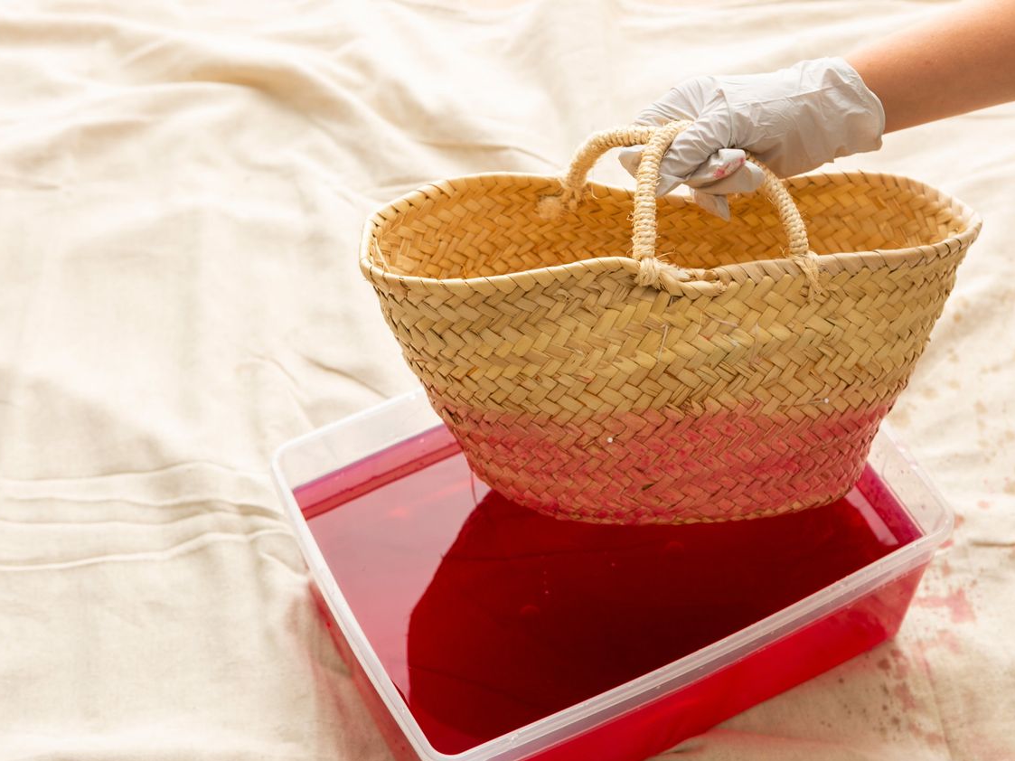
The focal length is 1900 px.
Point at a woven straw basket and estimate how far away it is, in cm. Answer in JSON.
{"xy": [664, 334], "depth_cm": 114.5}
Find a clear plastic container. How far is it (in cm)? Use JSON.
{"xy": [577, 610], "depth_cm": 129.8}
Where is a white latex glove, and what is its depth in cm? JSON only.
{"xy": [762, 126], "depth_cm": 123.2}
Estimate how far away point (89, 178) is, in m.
1.690
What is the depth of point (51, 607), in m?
1.373
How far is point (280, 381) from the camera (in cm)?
153.5
